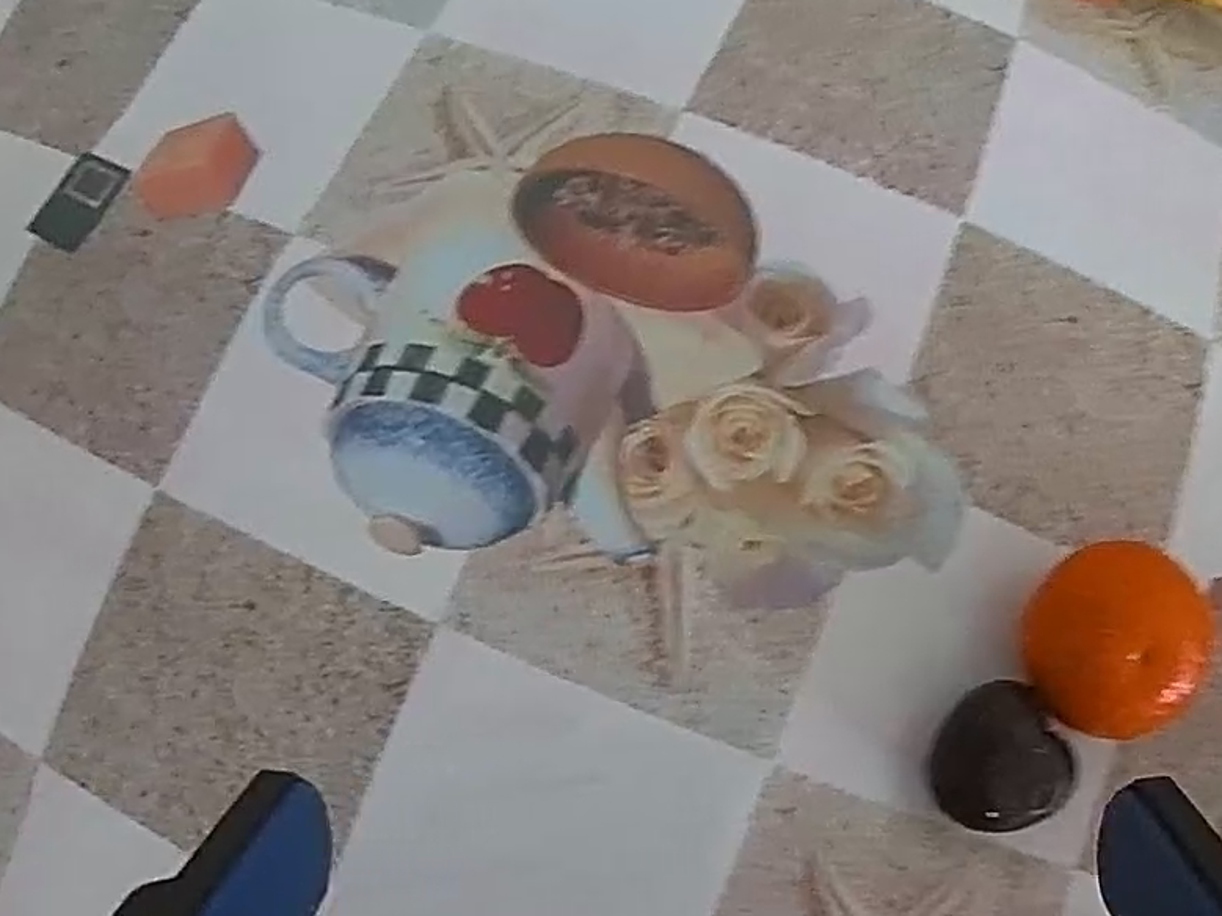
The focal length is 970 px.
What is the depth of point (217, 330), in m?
0.181
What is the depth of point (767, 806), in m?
0.169
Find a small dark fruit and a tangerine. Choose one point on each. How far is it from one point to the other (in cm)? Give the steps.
Small dark fruit: at (1000, 758), depth ~ 15.7 cm
Tangerine: at (1117, 640), depth ~ 15.4 cm
Difference in the image plane ~ 2.9 cm
Depth difference = 15.7 - 15.4 = 0.3 cm
Distance = sqrt(difference in the image plane**2 + depth difference**2) = sqrt(2.9**2 + 0.3**2) = 2.9 cm
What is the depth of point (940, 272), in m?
0.199
